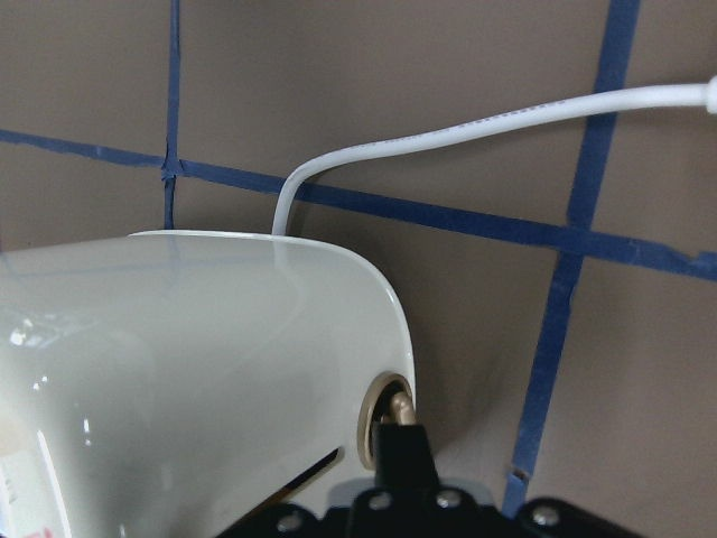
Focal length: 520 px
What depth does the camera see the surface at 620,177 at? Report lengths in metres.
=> 0.190 m.
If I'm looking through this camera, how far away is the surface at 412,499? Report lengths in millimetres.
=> About 115 mm from the camera.
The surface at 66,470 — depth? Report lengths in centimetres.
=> Somewhere near 12.0 cm.
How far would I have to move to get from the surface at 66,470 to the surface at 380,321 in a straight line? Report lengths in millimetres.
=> Around 124 mm.
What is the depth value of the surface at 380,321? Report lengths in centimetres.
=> Roughly 21.4 cm from the viewpoint.
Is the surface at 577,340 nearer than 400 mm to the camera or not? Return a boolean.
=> true
